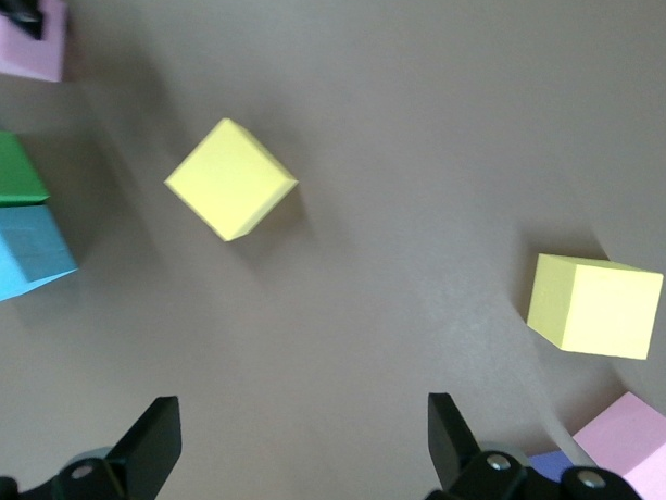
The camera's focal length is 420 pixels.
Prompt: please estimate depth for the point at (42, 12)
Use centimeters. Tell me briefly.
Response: It's roughly 31.5 centimetres from the lens.

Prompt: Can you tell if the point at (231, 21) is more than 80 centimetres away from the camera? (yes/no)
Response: No.

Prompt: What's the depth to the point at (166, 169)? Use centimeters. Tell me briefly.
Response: Maybe 34.5 centimetres.

